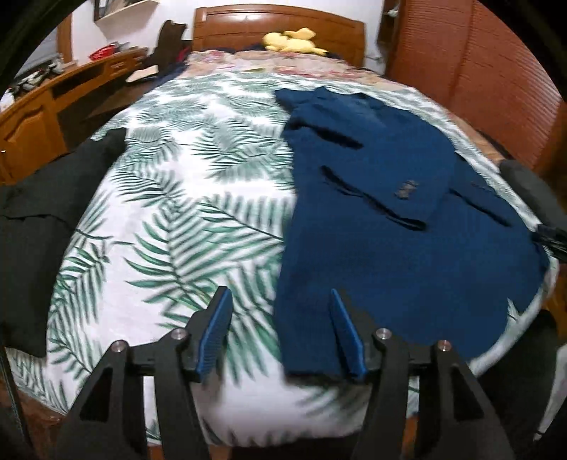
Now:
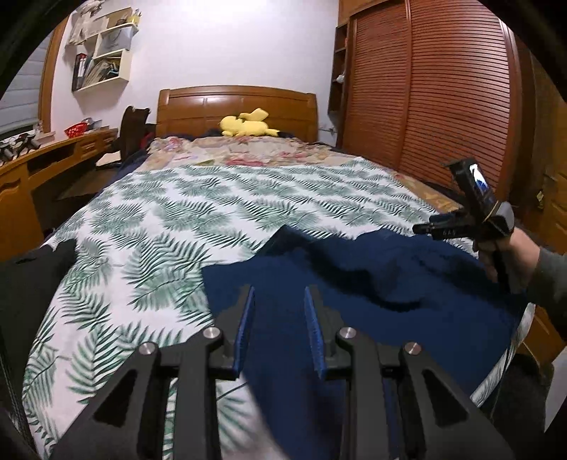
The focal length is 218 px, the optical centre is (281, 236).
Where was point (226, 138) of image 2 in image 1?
[271, 52]
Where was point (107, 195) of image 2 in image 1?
[151, 97]
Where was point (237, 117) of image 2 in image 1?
[282, 34]
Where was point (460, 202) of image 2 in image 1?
[504, 155]
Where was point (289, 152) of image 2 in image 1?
[338, 71]
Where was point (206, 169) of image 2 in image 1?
[258, 74]
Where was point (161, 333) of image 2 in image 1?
[263, 202]
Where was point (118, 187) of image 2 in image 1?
[162, 90]
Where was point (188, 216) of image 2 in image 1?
[257, 106]
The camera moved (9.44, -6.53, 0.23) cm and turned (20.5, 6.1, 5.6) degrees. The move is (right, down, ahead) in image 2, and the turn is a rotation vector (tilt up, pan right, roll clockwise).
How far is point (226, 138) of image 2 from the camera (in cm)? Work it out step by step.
Same point in image 1: (271, 52)
Lens distortion: too large to triangulate
Estimated depth ≈ 146.9 cm
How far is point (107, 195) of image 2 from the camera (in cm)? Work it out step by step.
Same point in image 1: (151, 97)
Lens distortion: too large to triangulate
Estimated depth ≈ 55.6 cm
